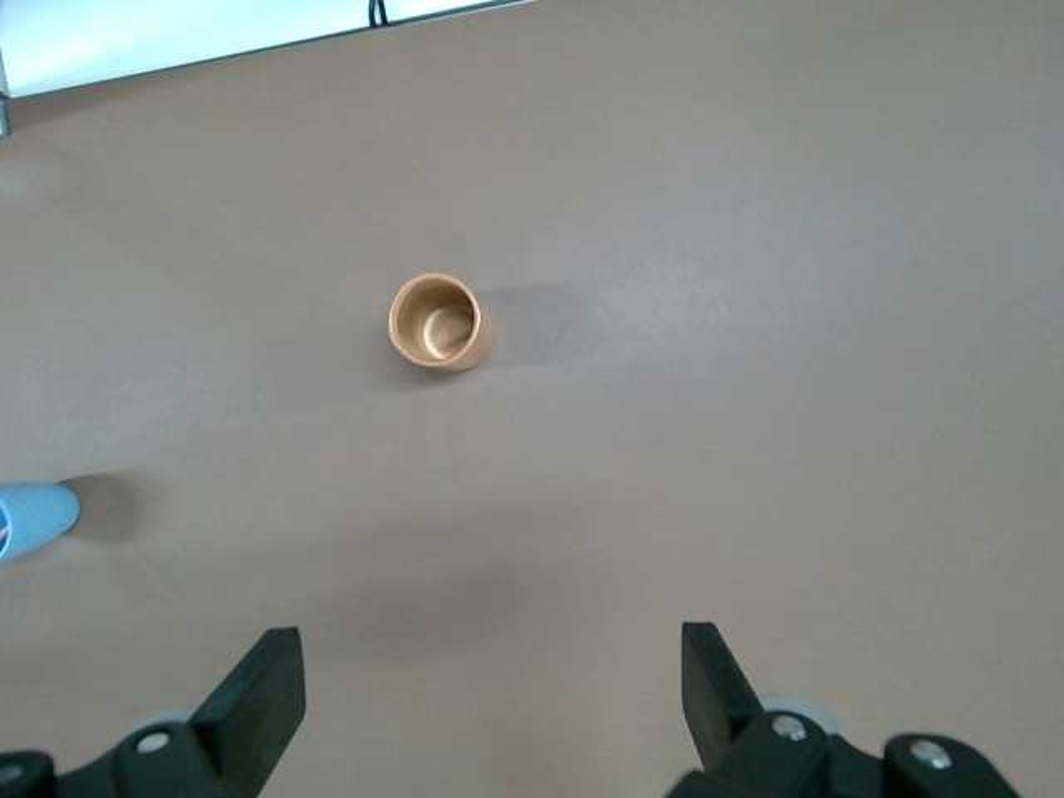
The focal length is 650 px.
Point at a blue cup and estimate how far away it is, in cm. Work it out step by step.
Pixel: (39, 511)
Endpoints: (39, 484), (39, 544)
Size in the image = 544 − 484 = 60 px
Real size ≈ 6.2 cm
Depth = focal length × real size / size in the image = 650 × 6.2 / 60 = 67.2 cm
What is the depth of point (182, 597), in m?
0.706
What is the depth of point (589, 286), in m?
0.675
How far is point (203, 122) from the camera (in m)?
0.688
